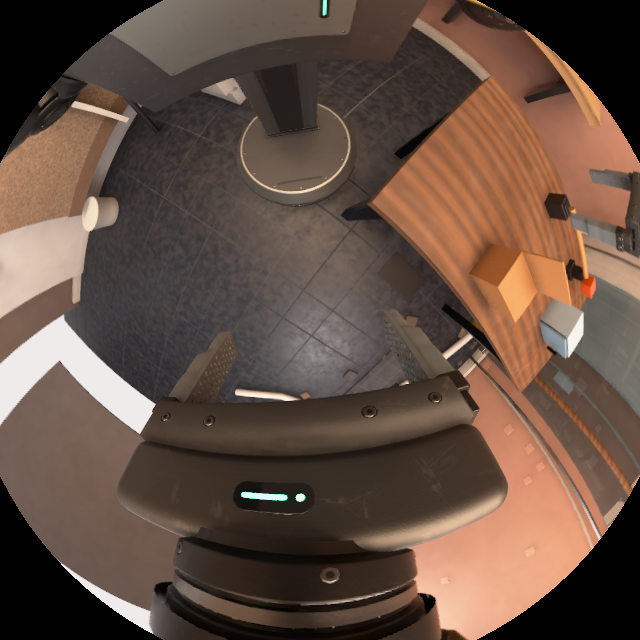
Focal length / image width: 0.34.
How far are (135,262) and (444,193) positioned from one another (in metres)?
1.751

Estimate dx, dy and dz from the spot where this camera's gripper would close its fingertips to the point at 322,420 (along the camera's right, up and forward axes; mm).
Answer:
(11, -19, -96)

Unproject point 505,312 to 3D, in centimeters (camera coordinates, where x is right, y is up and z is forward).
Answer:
(41.8, 1.7, 35.7)

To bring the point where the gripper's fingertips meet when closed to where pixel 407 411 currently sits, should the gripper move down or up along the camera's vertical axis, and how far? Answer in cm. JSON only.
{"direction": "down", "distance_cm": 1.6}

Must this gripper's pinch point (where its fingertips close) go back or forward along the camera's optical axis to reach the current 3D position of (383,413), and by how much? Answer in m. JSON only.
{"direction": "back", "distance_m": 0.098}

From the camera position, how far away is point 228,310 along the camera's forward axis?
1.281 m

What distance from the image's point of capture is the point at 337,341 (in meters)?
1.395

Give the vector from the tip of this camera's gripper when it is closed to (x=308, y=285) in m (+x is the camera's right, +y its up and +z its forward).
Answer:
(-0.056, 0.208, 1.075)

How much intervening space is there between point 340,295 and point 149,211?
54.58 inches

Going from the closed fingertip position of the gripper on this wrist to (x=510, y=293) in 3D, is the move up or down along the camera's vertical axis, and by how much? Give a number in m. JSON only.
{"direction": "up", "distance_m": 0.063}

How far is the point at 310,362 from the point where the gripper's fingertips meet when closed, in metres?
1.343

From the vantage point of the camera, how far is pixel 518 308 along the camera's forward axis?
0.325 metres

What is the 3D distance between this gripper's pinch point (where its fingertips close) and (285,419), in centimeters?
9.7

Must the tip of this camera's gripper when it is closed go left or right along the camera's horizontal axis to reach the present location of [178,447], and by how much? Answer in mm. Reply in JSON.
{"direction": "left", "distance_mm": 34}

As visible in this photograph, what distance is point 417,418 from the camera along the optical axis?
0.050m

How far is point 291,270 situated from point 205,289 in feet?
1.866

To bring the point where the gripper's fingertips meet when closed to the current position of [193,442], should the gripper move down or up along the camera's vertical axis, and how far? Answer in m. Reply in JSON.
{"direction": "down", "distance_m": 0.028}

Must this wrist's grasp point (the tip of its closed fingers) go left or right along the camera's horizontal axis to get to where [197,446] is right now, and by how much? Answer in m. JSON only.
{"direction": "left", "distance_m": 0.026}

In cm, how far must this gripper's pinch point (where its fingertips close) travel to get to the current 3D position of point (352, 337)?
125.6

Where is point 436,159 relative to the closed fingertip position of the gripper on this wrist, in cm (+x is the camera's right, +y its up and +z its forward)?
(23.7, 32.3, 14.0)
